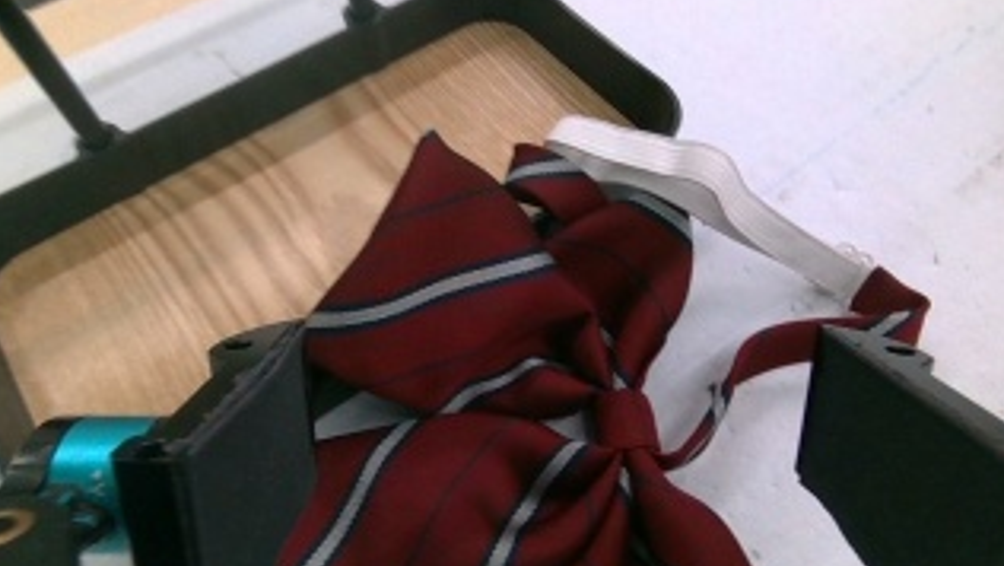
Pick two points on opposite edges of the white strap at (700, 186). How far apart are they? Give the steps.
Actual span ≈ 9.6 cm
Edge pixels: (562, 118), (867, 269)
Apparent span = √((867 - 562)² + (269 - 118)²) = 340 px
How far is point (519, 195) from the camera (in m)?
0.184
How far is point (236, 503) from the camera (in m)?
0.075
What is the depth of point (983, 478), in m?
0.069
